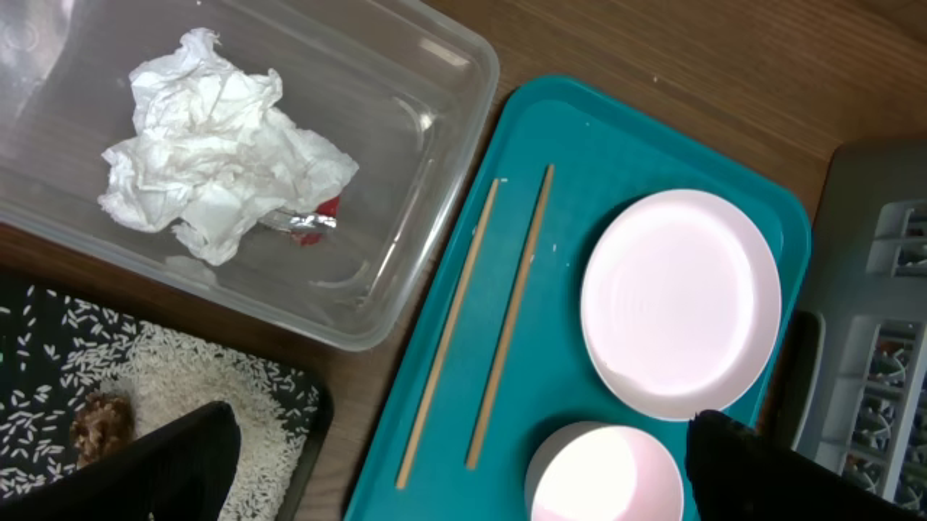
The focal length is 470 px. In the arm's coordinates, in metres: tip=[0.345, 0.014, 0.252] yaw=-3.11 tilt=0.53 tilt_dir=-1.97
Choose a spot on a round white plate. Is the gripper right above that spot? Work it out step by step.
Round white plate: pixel (681, 306)
Where the gripper would land: (383, 318)
Gap right in the picture: about 0.248 m
Gap up in the picture: about 0.004 m
Picture right, in the arm's axes = (cos(yaw), sin(yaw)) = (cos(-3.11), sin(-3.11)) = (-1.000, -0.032)
Picture up, in the arm's axes = (-sin(yaw), cos(yaw)) = (0.032, -1.000)
Move = gap right * picture right + gap up * picture up = 0.248 * (-1.000, -0.032) + 0.004 * (0.032, -1.000) = (-0.248, -0.012) m
Target = tip + move = (0.345, 0.014) + (-0.248, -0.012) = (0.097, 0.002) m
Distance to move = sqrt((-0.248)^2 + (-0.012)^2) = 0.248 m
Lined up (within 0.02 m)? 0.248 >= 0.02, so no
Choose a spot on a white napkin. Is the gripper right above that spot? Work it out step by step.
White napkin: pixel (220, 164)
Where the gripper would land: (383, 318)
Gap right in the picture: about -0.096 m
Gap up in the picture: about 0.093 m
Picture right, in the arm's axes = (cos(yaw), sin(yaw)) = (cos(-3.11), sin(-3.11)) = (-1.000, -0.032)
Picture up, in the arm's axes = (-sin(yaw), cos(yaw)) = (0.032, -1.000)
Move = gap right * picture right + gap up * picture up = -0.096 * (-1.000, -0.032) + 0.093 * (0.032, -1.000) = (0.099, -0.090) m
Target = tip + move = (0.345, 0.014) + (0.099, -0.090) = (0.444, -0.076) m
Distance to move = sqrt(0.099^2 + (-0.090)^2) = 0.134 m
Lined up (within 0.02 m)? 0.134 >= 0.02, so no
